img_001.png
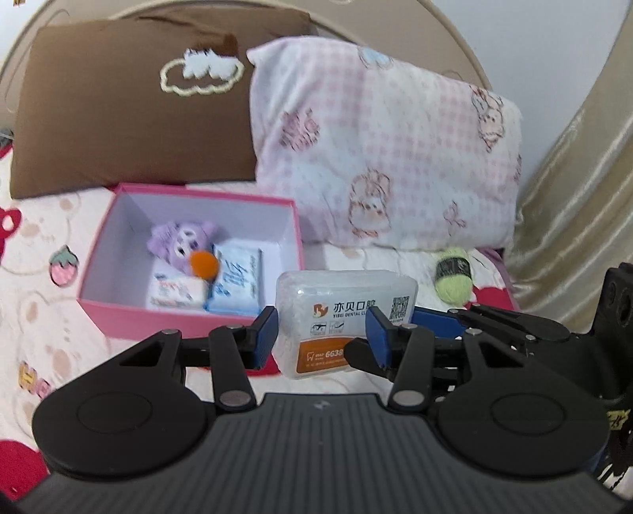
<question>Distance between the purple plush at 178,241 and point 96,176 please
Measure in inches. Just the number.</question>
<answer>9.7</answer>
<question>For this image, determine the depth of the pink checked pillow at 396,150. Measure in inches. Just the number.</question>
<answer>20.7</answer>
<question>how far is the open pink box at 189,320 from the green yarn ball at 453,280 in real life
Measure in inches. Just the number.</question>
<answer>18.4</answer>
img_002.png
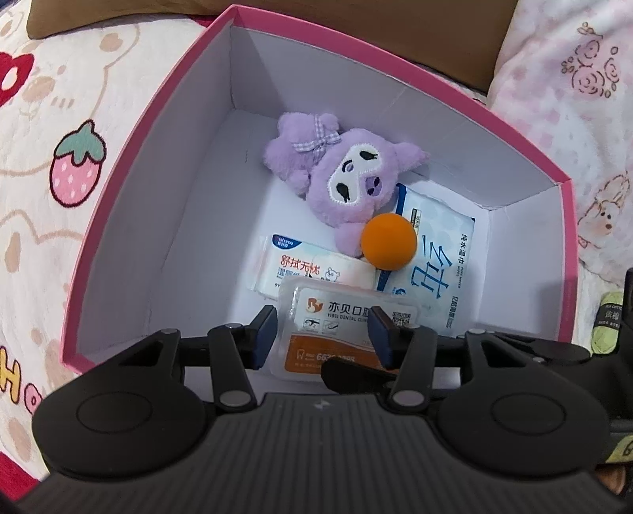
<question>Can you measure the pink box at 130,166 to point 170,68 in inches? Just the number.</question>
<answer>7.1</answer>
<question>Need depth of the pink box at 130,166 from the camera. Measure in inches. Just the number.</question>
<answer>4.1</answer>
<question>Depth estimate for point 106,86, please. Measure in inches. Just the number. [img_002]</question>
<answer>7.7</answer>
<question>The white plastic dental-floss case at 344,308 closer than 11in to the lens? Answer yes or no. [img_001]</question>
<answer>Yes.</answer>
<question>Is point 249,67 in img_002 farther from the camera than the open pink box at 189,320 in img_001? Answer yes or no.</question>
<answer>No.</answer>
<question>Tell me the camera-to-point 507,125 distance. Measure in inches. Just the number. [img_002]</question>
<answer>6.4</answer>
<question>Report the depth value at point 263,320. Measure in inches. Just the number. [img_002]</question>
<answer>4.9</answer>
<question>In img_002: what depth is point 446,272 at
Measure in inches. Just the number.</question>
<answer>8.9</answer>
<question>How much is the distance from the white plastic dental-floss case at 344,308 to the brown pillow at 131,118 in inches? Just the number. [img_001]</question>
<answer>20.2</answer>
